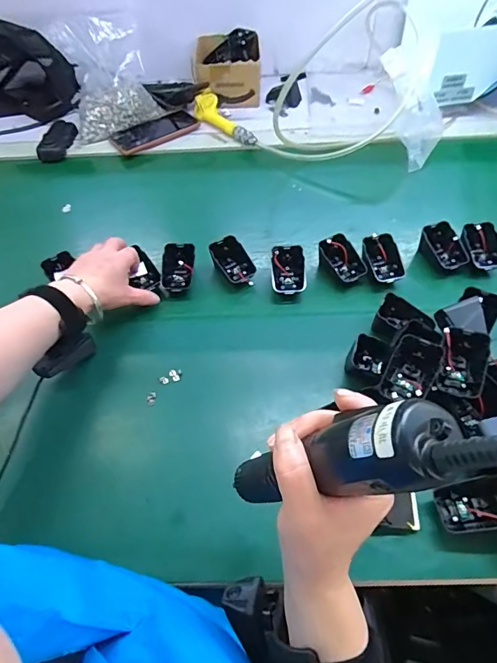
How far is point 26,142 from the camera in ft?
2.682

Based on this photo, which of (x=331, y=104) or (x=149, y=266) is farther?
(x=331, y=104)

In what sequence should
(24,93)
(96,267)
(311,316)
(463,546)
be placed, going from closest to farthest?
(463,546), (96,267), (311,316), (24,93)

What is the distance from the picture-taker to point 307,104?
0.894m

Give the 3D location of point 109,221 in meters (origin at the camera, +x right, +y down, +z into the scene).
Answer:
(-0.276, -0.218, 0.848)

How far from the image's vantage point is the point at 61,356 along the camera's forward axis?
18.86 inches

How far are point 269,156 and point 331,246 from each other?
0.916 feet

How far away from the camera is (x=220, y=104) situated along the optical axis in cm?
84.9

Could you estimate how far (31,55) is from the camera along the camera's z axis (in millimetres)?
829

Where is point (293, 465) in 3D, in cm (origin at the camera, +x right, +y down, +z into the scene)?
(2.4, 7.3, 23.5)

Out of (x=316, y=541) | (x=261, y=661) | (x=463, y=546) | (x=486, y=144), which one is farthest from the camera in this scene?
(x=486, y=144)

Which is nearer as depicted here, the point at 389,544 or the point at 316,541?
the point at 316,541

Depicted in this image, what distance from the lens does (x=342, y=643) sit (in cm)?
26.0

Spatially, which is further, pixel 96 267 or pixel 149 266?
pixel 149 266

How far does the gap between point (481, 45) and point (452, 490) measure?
2.373ft

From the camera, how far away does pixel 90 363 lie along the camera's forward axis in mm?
523

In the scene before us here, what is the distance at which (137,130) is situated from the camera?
0.825m

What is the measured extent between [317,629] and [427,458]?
0.502ft

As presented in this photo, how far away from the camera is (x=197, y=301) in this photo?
59.2cm

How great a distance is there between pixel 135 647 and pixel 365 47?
1.063m

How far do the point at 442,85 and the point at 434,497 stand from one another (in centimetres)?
71.9

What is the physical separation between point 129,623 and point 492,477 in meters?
0.341

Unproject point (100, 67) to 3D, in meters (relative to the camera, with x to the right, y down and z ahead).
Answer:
(-0.296, -0.524, 0.850)
